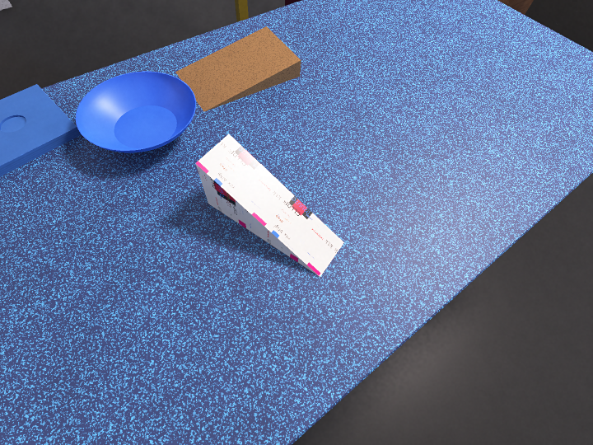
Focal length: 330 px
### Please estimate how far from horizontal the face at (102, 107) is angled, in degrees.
42

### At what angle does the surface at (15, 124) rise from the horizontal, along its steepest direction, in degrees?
1

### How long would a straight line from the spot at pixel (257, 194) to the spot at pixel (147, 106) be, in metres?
0.27

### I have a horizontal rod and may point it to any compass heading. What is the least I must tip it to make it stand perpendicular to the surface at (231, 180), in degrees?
65

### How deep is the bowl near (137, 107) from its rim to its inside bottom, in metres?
0.03

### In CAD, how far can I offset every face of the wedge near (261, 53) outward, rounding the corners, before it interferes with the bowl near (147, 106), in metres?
0.03

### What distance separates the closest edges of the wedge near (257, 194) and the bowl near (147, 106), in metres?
0.08

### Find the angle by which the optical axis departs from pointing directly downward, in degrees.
30

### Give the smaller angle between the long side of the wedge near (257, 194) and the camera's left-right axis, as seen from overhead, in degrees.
35

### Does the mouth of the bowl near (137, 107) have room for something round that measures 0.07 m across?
Yes

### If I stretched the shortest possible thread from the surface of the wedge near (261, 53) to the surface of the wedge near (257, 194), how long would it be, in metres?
0.14

